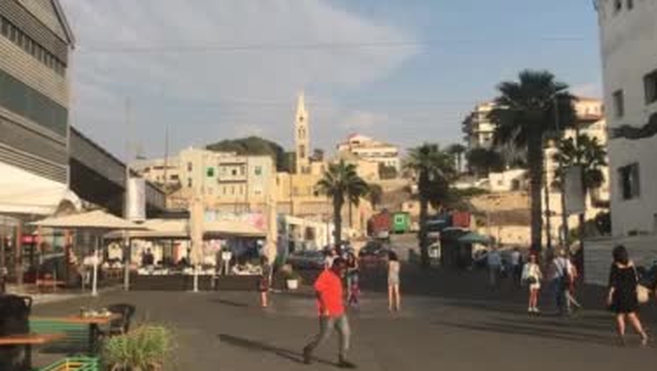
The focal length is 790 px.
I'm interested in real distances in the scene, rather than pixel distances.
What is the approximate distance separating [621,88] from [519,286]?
425 inches

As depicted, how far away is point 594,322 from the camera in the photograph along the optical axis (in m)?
17.4

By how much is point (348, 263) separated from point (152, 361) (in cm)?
1620

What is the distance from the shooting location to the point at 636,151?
35697 mm

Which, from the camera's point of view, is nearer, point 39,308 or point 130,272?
point 39,308

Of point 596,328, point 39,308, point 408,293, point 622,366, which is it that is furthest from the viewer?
point 408,293

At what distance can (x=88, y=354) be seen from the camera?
10.9 m

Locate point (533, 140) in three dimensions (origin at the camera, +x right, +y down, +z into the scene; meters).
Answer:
(11.23, -2.45, 44.91)

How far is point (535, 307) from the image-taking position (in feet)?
66.8

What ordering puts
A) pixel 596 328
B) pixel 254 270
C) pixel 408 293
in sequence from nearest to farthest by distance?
pixel 596 328 < pixel 408 293 < pixel 254 270

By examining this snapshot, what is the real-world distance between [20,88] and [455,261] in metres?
34.8

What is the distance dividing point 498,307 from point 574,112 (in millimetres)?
24963

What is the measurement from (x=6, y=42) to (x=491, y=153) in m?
31.0

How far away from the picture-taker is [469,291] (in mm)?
30605

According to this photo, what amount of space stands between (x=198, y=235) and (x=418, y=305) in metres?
10.3

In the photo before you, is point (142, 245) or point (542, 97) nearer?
point (542, 97)

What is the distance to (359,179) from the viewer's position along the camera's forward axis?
243 ft

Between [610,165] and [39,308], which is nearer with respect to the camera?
[39,308]

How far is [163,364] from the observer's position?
870 centimetres

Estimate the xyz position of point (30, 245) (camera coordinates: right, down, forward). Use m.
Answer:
(-12.72, 2.58, 32.65)

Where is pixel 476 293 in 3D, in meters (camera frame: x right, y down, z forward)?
(5.33, 3.92, 29.50)

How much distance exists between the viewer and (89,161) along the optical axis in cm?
3976

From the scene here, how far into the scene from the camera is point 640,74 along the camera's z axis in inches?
1382
